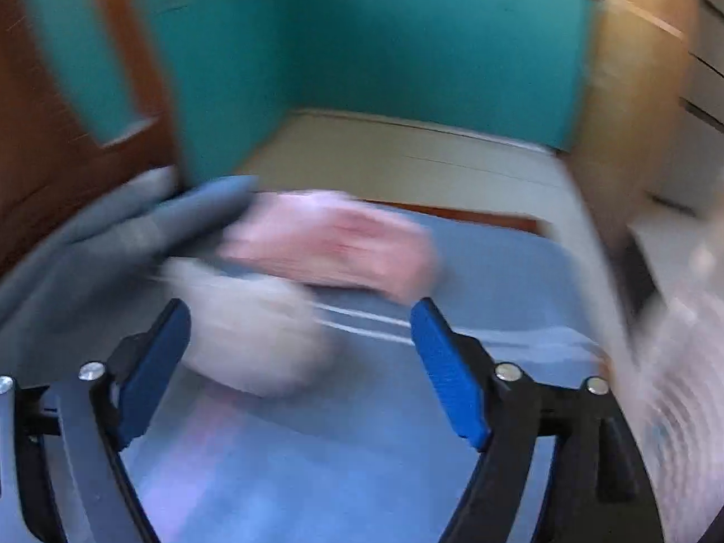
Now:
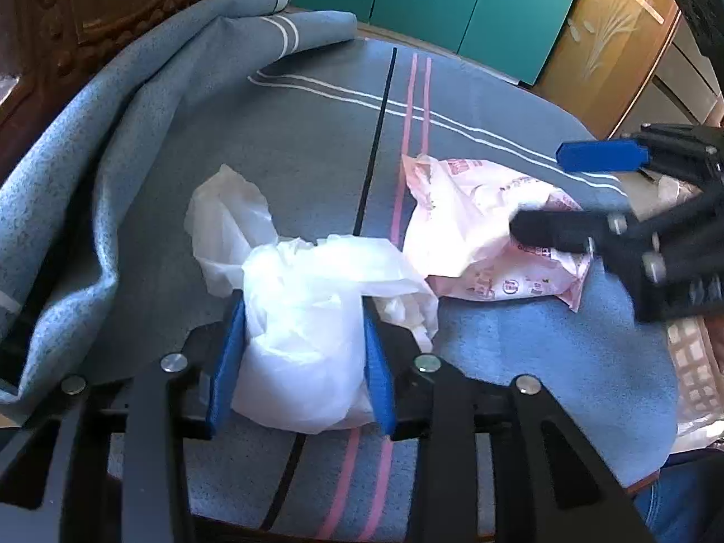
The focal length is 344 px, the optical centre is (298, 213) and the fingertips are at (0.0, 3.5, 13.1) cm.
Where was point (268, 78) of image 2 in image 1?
[153, 266]
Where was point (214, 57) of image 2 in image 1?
[68, 283]
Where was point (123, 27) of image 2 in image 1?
out of view
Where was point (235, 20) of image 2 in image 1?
[84, 243]
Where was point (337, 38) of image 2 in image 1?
[221, 216]
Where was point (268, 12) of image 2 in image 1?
[129, 215]
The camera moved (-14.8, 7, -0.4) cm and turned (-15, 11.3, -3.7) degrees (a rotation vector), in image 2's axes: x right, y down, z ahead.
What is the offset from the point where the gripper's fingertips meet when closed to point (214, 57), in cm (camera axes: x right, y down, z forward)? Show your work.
Same point in image 1: (68, 283)
Lens distortion: too large to triangulate
Estimated depth: about 15.7 cm
Right of the camera: about -4.2 cm
Down from the camera: about -7.9 cm
From the fingertips = (right, down, depth) - fingertips = (-4.2, -7.9, 15.7) - (0.0, 3.5, 13.1) = (-4.2, -11.4, 2.6) cm
Between the fingers? no
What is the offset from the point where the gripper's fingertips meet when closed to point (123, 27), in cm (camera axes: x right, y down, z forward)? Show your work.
Same point in image 1: out of view, so can't triangulate
Estimated depth: about 11.1 cm
Right of the camera: about -7.1 cm
Down from the camera: about -7.6 cm
From the fingertips = (right, down, depth) - fingertips = (-7.1, -7.6, 11.1) - (0.0, 3.5, 13.1) = (-7.1, -11.1, -2.0) cm
Between the fingers? no
